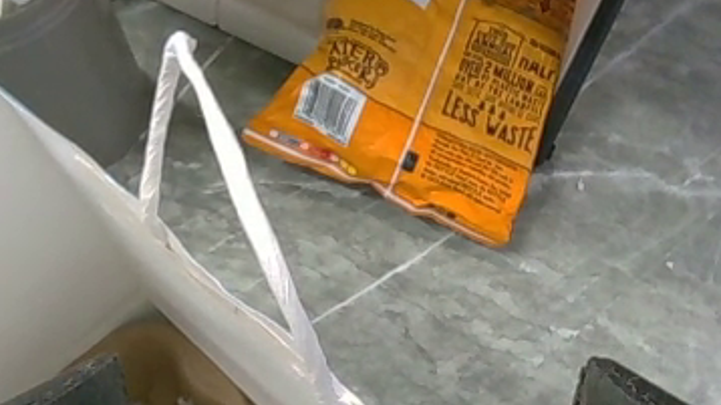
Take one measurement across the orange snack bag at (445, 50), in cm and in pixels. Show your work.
Physical span: about 14.7 cm
Endpoints: (330, 2), (550, 95)
Span in pixels = sqrt((550 - 330)^2 + (95 - 2)^2) = 239 px
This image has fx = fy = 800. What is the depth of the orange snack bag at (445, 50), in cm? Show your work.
Depth = focal length * physical span / span in pixels = 800 * 14.7 / 239 = 49.2 cm
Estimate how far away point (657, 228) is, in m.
0.519
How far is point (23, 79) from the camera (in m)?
0.412
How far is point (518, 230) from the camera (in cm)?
51.4
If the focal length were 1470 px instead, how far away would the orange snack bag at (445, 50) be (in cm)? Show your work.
Depth = focal length * physical span / span in pixels = 1470 * 14.7 / 239 = 90.4 cm
